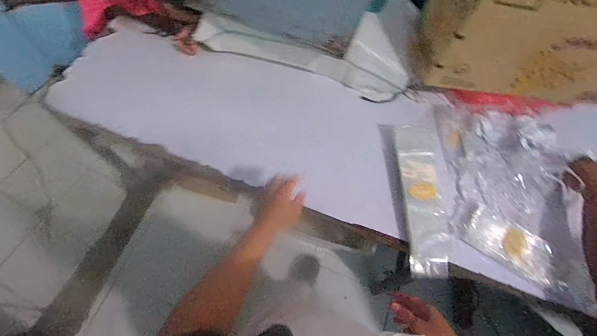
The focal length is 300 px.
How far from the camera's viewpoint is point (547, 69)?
28.10 inches

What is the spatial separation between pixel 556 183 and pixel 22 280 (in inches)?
87.47

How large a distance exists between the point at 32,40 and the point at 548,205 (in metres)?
2.203

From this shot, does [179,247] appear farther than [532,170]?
Yes

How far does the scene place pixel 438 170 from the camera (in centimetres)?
79.8

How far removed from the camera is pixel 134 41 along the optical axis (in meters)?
1.018

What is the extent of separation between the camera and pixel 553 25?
0.693 metres

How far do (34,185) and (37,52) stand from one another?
701 mm

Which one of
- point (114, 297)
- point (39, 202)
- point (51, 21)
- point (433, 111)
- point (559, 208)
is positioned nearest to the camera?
point (559, 208)

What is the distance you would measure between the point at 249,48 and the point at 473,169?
71.2 centimetres

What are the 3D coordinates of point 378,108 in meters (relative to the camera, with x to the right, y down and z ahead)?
(0.235, -0.176, 0.889)

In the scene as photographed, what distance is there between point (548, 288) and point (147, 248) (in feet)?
4.843

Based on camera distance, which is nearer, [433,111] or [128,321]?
[433,111]

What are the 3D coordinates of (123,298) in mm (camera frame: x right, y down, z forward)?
(-784, 585, 1355)

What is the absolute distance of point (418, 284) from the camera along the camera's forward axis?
0.743 m

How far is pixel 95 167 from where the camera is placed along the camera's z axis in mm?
1597

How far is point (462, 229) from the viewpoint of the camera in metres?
0.727

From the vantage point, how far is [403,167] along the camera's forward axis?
78.6 centimetres

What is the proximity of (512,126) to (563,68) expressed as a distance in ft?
0.547

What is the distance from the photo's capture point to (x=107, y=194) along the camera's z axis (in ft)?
5.300

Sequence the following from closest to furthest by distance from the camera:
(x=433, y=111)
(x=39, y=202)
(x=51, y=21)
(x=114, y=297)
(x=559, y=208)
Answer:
(x=559, y=208), (x=433, y=111), (x=114, y=297), (x=51, y=21), (x=39, y=202)

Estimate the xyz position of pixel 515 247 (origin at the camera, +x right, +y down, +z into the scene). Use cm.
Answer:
(51.3, 18.8, 71.4)

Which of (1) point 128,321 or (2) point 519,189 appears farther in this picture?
(1) point 128,321
